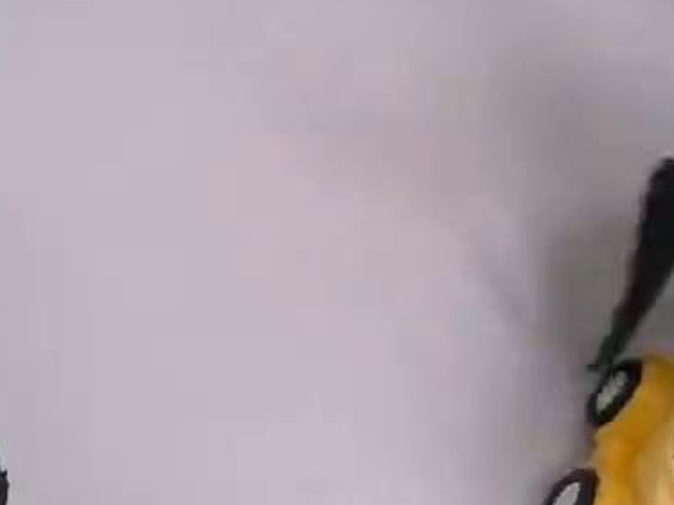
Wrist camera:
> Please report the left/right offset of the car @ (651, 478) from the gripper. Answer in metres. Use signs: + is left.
-0.095
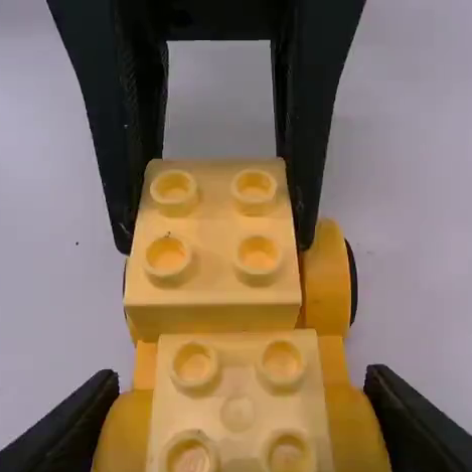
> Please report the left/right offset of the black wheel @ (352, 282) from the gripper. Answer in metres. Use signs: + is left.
-0.028
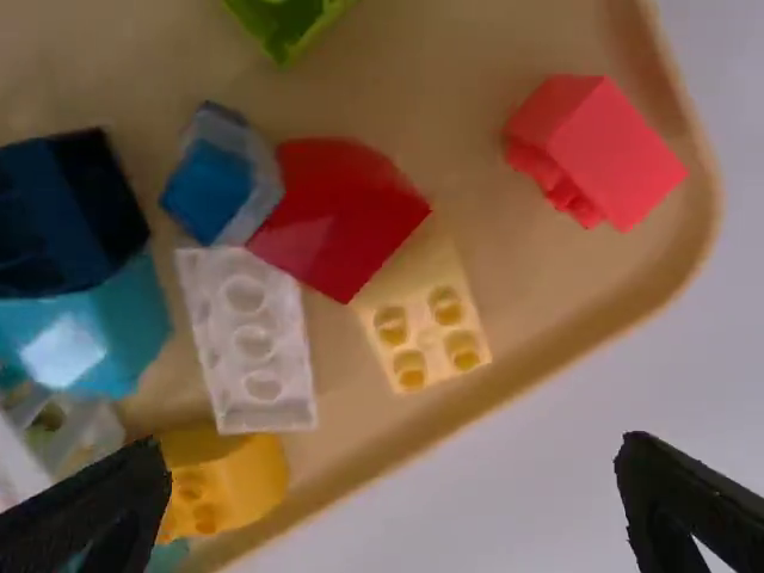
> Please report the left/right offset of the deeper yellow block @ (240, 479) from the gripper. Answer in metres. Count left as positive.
0.053
